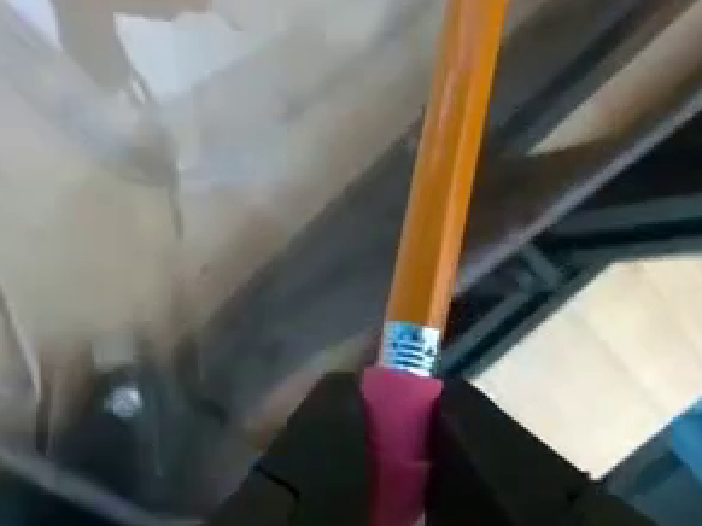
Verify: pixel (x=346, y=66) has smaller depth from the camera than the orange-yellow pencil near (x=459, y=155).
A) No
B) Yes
A
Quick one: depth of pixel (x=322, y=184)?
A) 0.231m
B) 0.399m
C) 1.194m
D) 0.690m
A
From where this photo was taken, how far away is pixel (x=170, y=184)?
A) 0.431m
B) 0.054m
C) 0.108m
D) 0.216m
D
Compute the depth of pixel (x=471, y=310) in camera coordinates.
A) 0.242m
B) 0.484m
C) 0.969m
A
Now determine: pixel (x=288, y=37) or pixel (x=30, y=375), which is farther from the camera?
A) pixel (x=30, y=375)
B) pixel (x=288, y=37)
A
